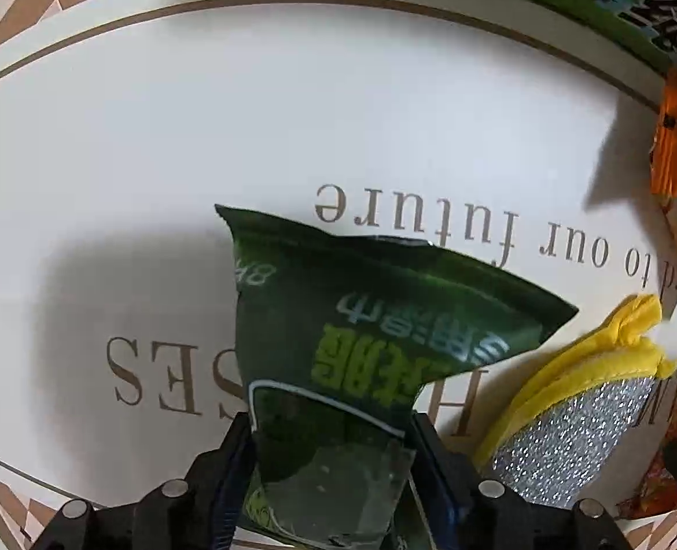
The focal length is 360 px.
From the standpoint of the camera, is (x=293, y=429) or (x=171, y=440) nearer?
(x=293, y=429)

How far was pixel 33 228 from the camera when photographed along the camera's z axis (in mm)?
113

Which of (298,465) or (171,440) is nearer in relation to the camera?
(298,465)

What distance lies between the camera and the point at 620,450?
12.2 centimetres

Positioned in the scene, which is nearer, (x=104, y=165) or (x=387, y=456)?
(x=387, y=456)

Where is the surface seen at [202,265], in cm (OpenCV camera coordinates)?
(-4.7, -0.4, 11.7)

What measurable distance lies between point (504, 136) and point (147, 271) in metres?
0.137

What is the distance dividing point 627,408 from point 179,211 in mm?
207

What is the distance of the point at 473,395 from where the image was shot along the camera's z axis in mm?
124

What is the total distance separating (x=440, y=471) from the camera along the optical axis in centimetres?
7.7

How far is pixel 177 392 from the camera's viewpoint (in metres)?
0.123

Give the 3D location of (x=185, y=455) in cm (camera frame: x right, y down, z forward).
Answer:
(-6.6, 7.5, 12.7)

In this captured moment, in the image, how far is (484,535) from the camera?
58 mm

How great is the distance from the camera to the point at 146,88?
0.350 feet

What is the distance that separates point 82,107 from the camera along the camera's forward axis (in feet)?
0.349

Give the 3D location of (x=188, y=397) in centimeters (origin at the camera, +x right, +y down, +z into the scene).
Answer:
(-5.9, 4.6, 12.4)

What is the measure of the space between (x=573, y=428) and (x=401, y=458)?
3.41 inches

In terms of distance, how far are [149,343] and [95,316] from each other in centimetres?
2.8

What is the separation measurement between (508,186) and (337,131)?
0.062m

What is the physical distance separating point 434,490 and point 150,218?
0.126m

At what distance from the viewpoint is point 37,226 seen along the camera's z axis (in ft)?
0.371
